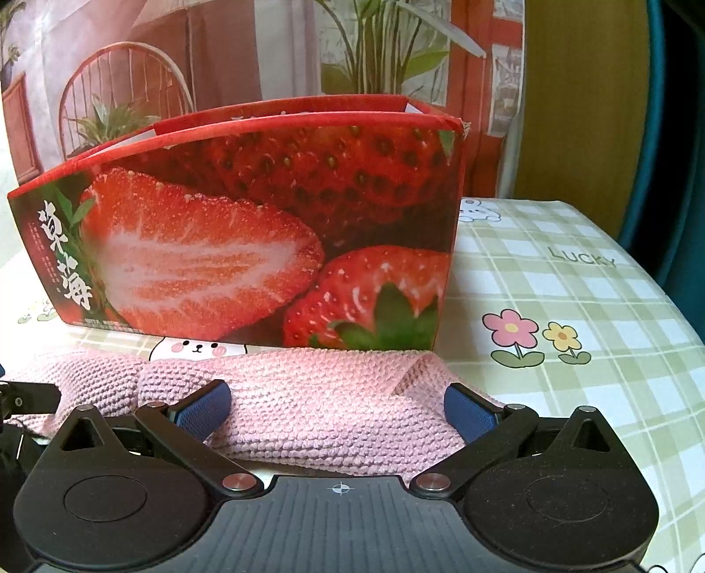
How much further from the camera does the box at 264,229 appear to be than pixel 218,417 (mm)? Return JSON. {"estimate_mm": 32}
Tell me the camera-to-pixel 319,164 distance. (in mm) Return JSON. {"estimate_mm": 124}
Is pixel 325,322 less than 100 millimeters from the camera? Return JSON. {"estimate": false}
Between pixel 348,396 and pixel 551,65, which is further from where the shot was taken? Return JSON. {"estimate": "pixel 551,65"}
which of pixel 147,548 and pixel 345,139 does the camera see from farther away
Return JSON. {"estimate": "pixel 345,139"}
